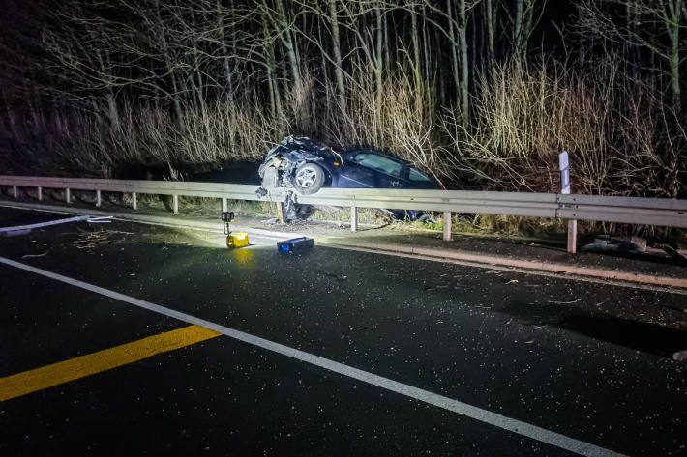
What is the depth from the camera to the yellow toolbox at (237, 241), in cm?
958.6
